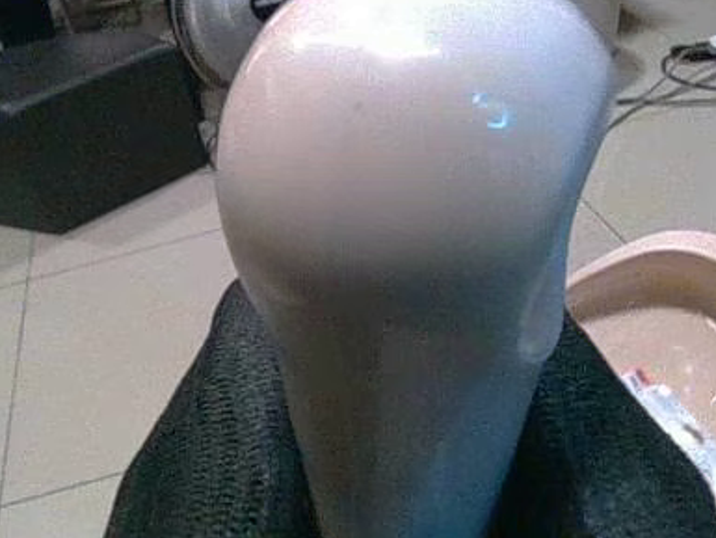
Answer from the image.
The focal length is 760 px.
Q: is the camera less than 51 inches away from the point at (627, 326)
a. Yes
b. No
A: a
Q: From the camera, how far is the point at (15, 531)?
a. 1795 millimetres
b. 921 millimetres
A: b
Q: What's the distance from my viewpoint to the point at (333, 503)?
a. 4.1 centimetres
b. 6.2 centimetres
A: b
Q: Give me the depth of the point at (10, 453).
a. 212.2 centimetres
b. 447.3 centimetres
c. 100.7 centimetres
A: c
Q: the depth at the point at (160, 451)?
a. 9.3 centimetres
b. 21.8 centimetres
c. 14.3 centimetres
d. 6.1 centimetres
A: d
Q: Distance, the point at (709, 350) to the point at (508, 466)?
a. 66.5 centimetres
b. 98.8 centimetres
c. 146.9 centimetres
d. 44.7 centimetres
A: a
